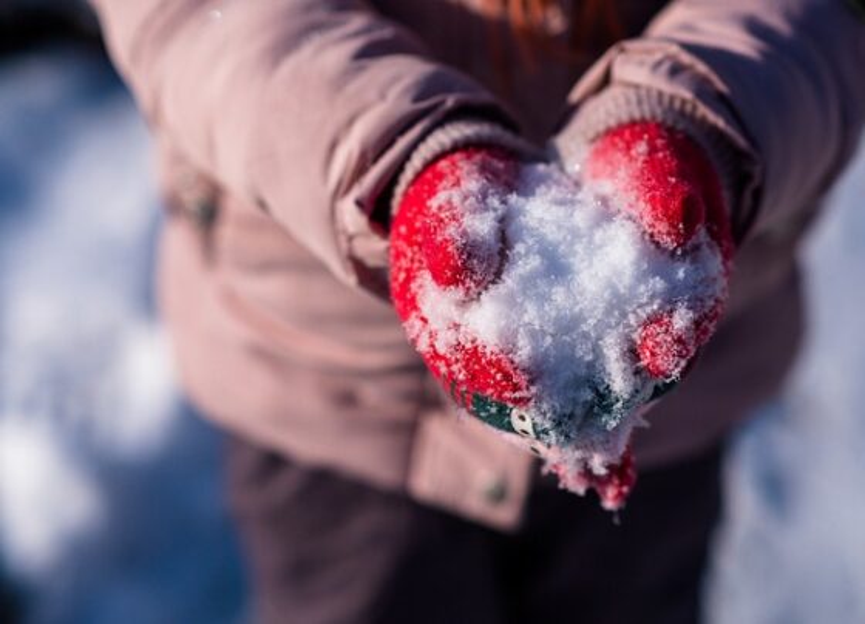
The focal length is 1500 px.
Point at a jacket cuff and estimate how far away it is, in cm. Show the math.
Position in the image: (654, 111)
Edge pixels: (580, 111), (745, 156)
Span in the image = sqrt((745 - 580)^2 + (156 - 111)^2) = 171 px
Physical span ≈ 7.5 cm
Distance from the camera = focal length * physical span / span in the image = 1500 * 7.5 / 171 = 65.8 cm
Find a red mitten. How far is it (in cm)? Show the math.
Position in the image: (456, 269)
Edge pixels: (447, 155), (471, 411)
Span in the image = sqrt((471 - 447)^2 + (411 - 155)^2) = 257 px
Physical span ≈ 10.5 cm
Distance from the camera = focal length * physical span / span in the image = 1500 * 10.5 / 257 = 61.3 cm
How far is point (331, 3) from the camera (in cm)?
70.6
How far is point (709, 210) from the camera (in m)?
0.632
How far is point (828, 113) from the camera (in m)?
0.716
